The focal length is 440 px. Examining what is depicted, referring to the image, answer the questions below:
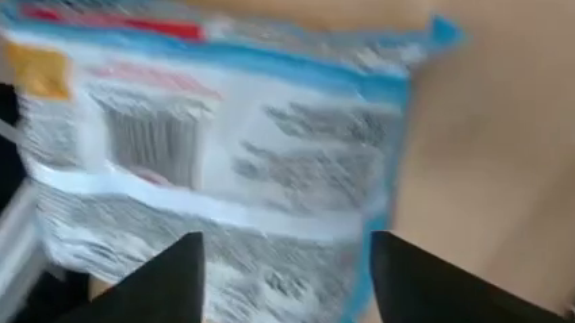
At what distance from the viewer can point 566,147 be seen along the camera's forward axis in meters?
0.109

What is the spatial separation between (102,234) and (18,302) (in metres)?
0.086

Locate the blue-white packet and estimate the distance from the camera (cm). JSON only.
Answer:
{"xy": [214, 184], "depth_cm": 11.9}

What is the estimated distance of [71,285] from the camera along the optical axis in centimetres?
21.7

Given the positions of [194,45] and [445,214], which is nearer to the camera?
[194,45]

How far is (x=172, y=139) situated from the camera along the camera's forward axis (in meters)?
0.118

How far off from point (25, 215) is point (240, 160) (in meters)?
0.126

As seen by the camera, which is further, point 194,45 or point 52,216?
point 52,216

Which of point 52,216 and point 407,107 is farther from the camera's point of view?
point 52,216

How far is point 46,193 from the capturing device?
0.141 metres

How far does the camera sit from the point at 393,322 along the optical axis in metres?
0.094

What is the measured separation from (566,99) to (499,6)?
0.086 ft

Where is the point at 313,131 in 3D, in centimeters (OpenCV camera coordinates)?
(0.6, -0.7, 10.6)

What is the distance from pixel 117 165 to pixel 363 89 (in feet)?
0.247

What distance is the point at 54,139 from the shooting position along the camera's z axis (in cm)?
13.1

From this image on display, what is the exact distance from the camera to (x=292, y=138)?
0.108 metres

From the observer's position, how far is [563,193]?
11.3cm

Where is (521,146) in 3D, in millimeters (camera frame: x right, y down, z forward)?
(57, -4, 113)
